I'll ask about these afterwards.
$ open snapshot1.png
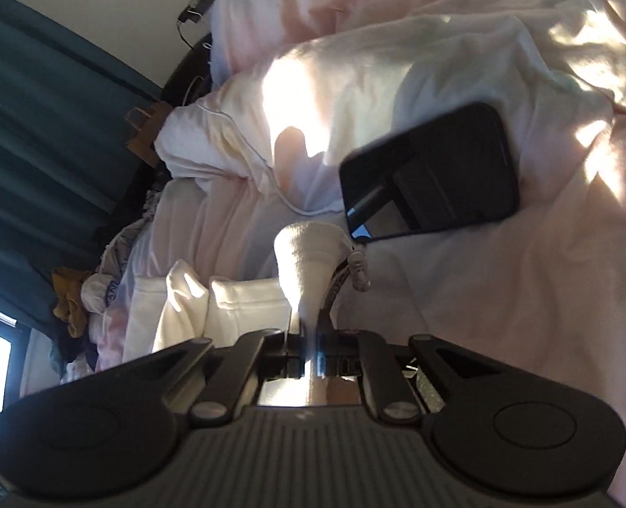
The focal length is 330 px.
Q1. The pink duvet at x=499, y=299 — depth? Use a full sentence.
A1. The range from the camera to the pink duvet at x=499, y=299 is 6.0 inches.

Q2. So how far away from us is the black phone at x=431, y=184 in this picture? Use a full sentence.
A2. Measured from the camera, the black phone at x=431, y=184 is 8.0 inches away.

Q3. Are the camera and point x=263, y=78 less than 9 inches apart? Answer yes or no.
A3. No.

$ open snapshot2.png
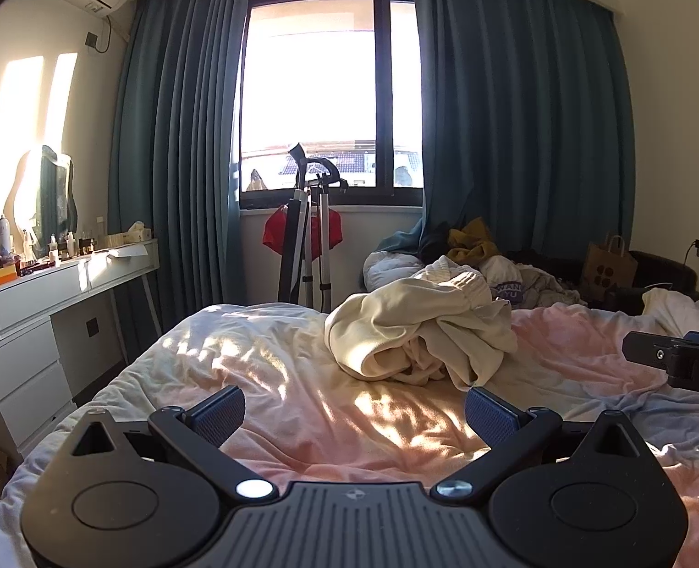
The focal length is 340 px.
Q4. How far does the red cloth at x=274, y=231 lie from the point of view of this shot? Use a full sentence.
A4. The z-distance from the camera to the red cloth at x=274, y=231 is 63.0 inches.

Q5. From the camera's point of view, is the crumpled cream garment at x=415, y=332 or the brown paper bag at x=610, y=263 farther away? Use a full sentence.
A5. When the brown paper bag at x=610, y=263 and the crumpled cream garment at x=415, y=332 are compared by camera distance, the farther is the brown paper bag.

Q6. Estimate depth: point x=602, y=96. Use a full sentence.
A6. The photo places point x=602, y=96 at a depth of 57.9 inches.

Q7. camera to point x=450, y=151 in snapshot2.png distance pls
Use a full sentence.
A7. Point x=450, y=151 in snapshot2.png lies at roughly 63.2 inches from the camera.

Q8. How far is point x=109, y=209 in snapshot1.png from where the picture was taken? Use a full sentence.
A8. Point x=109, y=209 in snapshot1.png appears at a camera distance of 58.1 inches.

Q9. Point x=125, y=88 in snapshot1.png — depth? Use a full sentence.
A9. Point x=125, y=88 in snapshot1.png sits 59.8 inches from the camera.

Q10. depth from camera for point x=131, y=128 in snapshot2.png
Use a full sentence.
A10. The distance between the lens and point x=131, y=128 in snapshot2.png is 62.7 inches.

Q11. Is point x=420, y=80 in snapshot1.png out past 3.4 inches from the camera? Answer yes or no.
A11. Yes.

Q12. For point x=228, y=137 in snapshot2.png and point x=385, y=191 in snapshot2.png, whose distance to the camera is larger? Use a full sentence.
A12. Between point x=228, y=137 in snapshot2.png and point x=385, y=191 in snapshot2.png, the more distant from the lens is point x=385, y=191 in snapshot2.png.

